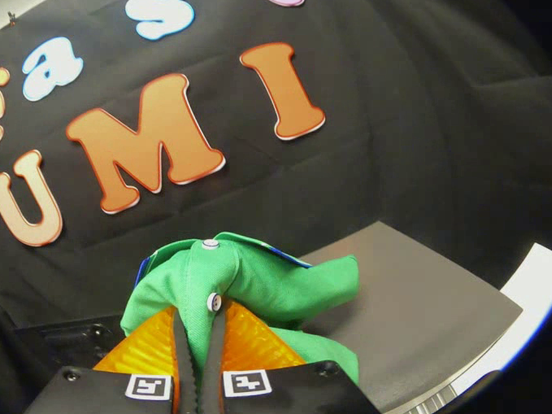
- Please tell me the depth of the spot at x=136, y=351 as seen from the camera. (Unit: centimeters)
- Around 8.3 cm.
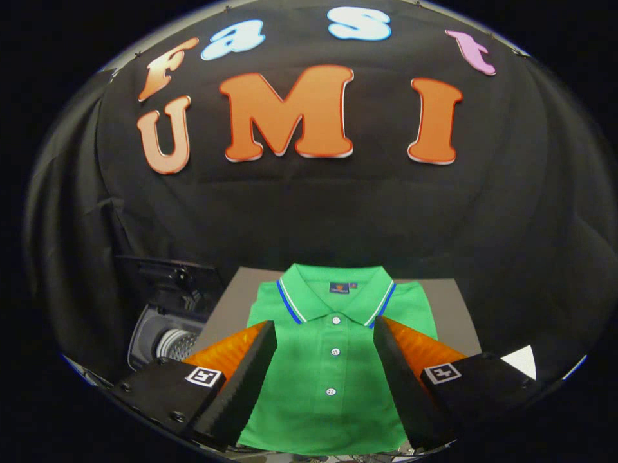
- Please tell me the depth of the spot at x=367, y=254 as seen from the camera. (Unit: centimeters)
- Around 78.3 cm.
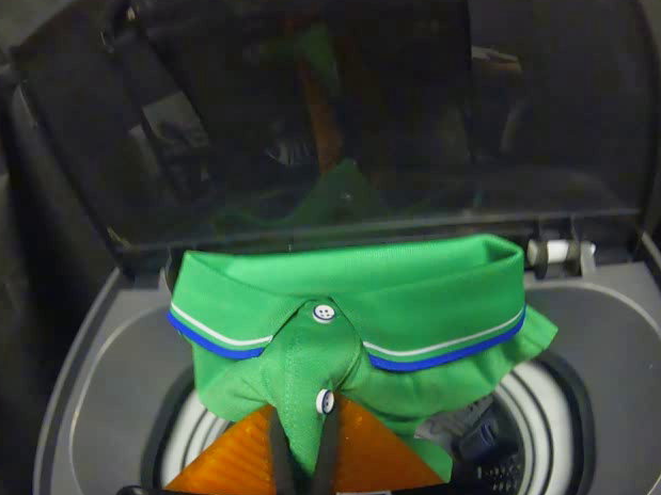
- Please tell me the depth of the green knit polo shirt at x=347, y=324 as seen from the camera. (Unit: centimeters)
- Around 15.9 cm.
